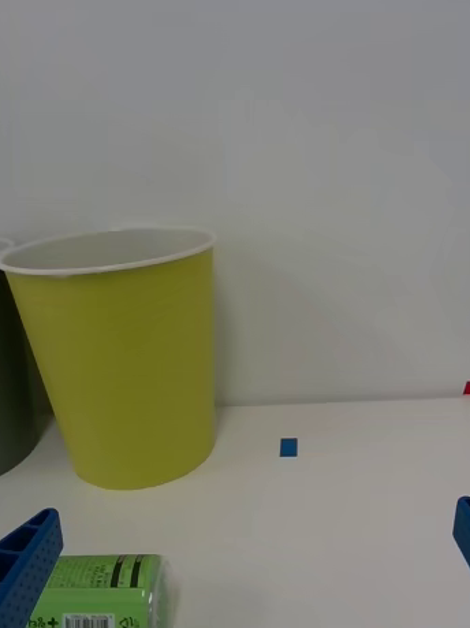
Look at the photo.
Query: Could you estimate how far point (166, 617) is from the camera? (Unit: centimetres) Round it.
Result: 36 centimetres
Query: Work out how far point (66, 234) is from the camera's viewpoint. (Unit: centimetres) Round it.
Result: 61 centimetres
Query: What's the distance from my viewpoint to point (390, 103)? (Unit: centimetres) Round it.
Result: 57 centimetres
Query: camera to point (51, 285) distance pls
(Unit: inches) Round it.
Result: 18 inches
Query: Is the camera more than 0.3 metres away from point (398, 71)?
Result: yes
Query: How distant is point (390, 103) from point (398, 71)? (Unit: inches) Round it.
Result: 1 inch
